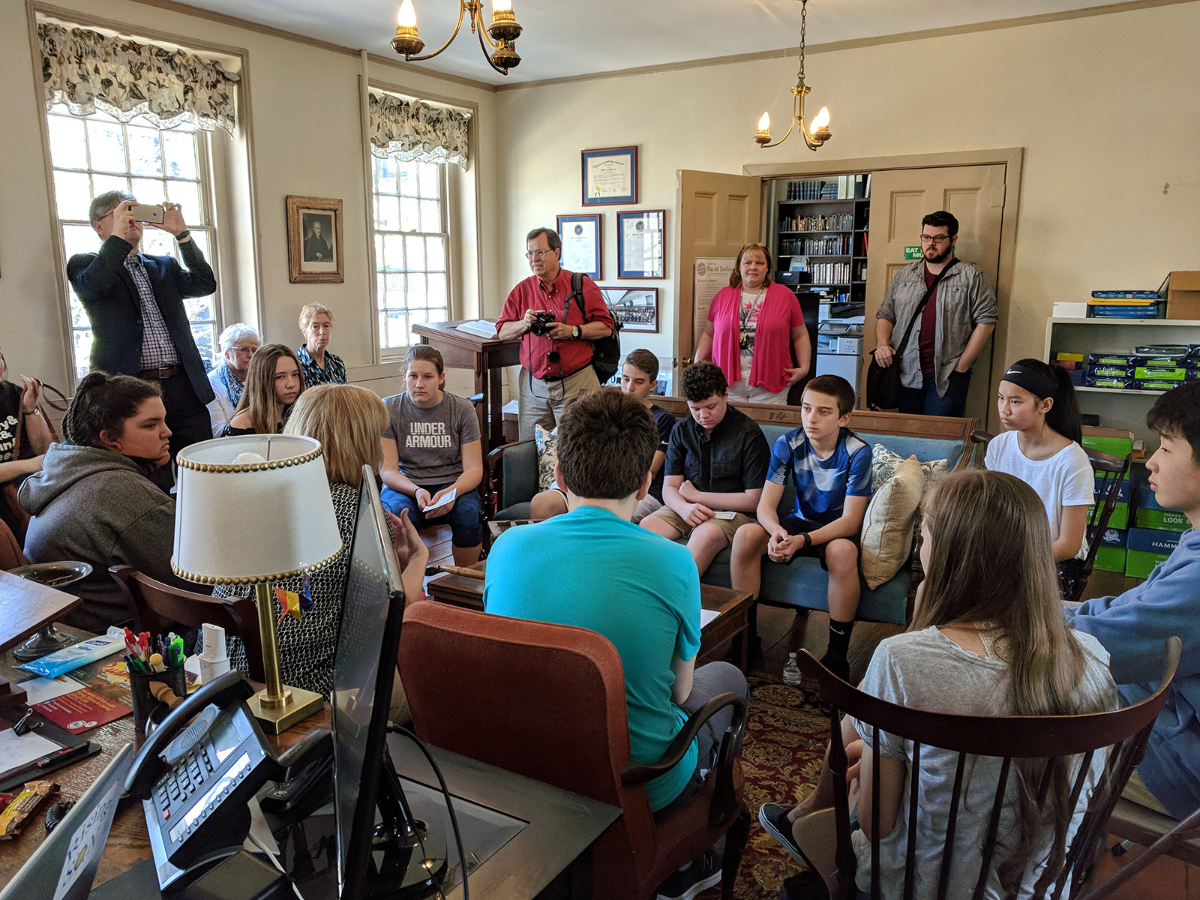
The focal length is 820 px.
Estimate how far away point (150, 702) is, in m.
1.337
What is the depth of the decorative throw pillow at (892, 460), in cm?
318.8
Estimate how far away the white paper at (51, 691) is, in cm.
149.4
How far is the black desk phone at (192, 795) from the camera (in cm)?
97.8
